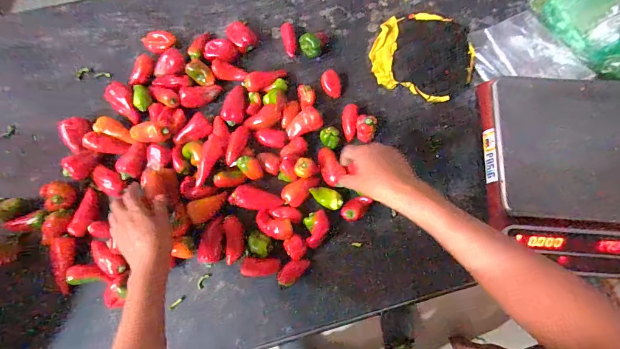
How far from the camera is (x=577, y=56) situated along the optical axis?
0.644m

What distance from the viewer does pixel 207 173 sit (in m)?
0.561

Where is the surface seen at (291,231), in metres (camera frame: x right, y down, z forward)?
(-0.030, 0.094, 0.554)

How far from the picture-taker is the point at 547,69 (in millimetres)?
653

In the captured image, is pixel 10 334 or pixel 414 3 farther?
pixel 414 3

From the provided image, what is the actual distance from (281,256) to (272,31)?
431mm

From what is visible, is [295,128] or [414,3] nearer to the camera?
[295,128]

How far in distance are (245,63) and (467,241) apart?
1.626 feet

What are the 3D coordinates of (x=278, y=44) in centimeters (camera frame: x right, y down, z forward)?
(-6.2, -25.4, 66.6)

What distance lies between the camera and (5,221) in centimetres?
57.0

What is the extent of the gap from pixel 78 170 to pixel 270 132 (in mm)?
330

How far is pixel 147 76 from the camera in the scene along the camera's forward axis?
634 mm

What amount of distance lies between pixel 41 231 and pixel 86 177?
0.360 ft

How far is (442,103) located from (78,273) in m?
0.696

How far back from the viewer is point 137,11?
0.655m

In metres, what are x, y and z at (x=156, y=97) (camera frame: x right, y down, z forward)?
(-0.278, -0.139, 0.616)

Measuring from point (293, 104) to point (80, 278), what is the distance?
1.491ft

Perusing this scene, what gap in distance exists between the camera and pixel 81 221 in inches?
22.32

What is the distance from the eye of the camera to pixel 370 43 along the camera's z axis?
684 millimetres

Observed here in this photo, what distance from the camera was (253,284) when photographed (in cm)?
55.9

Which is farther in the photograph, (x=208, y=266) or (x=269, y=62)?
(x=269, y=62)
